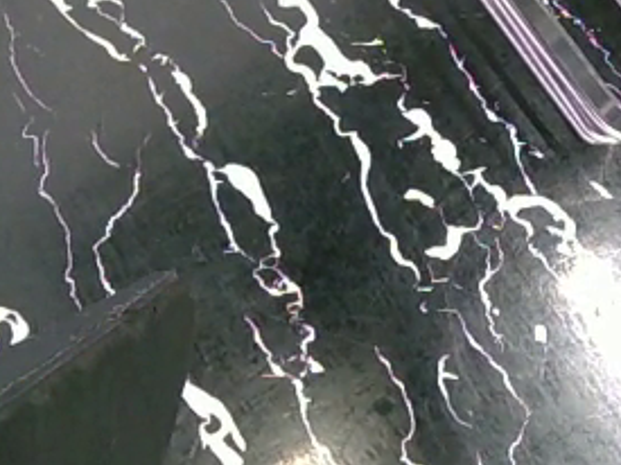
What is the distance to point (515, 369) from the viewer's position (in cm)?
32.3

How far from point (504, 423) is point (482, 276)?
0.180 ft

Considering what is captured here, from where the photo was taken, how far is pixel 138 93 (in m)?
0.348

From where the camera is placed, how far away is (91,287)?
34.4 cm

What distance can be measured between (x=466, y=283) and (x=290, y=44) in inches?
4.50

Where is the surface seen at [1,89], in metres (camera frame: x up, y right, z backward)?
(0.055, -0.115, -0.354)

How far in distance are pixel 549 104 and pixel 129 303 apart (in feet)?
0.778

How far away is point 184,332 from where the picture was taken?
152 millimetres

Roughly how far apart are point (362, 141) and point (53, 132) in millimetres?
116

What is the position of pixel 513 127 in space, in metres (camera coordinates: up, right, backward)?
(0.041, 0.078, -0.331)

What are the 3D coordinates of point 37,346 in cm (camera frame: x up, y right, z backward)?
(-1.4, -3.3, -11.5)

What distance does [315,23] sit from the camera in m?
0.343

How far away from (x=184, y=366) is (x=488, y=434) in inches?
7.79

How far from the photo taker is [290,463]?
0.330m

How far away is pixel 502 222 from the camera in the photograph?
32.8cm

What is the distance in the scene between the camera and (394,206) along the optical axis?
0.333 m

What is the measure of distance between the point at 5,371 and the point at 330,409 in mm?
233

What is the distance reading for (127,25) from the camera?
0.351 meters
